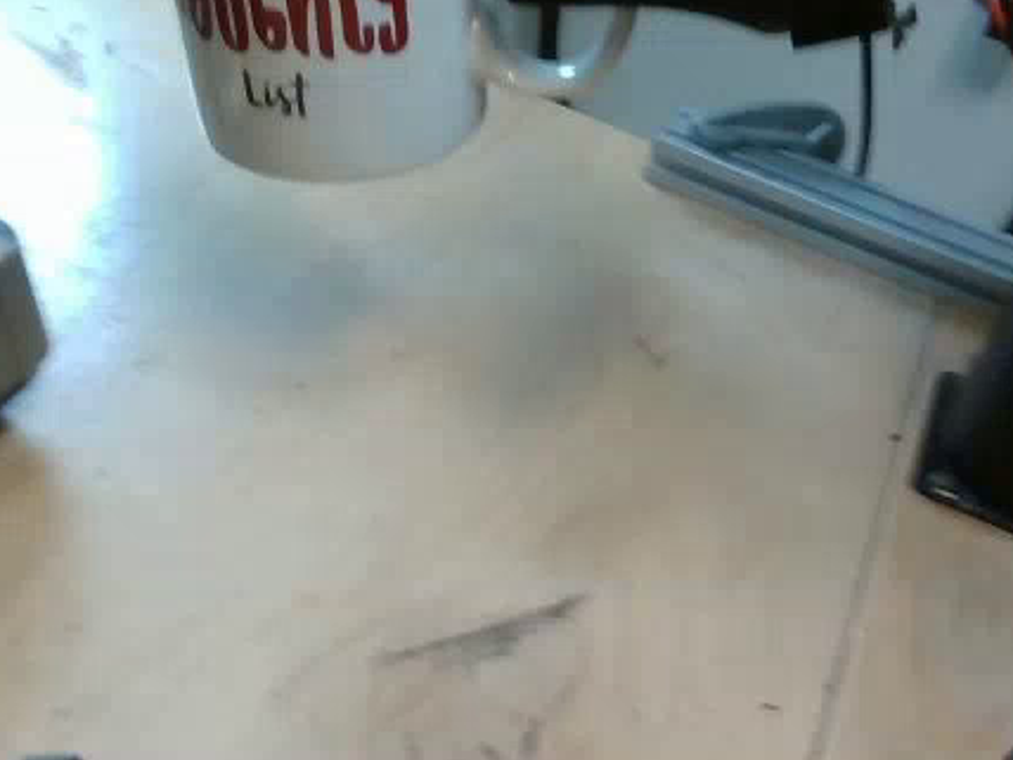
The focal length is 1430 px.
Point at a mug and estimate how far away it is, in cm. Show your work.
Location: (346, 55)
Edges: (188, 58), (616, 58)
Size in the image = 616 - 188 = 428 px
Actual size ≈ 10.9 cm
Distance from the camera = focal length · actual size / size in the image = 1430 · 10.9 / 428 = 36.4 cm
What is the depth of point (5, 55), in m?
0.54
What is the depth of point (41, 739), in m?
0.33
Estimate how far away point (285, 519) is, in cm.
40.4
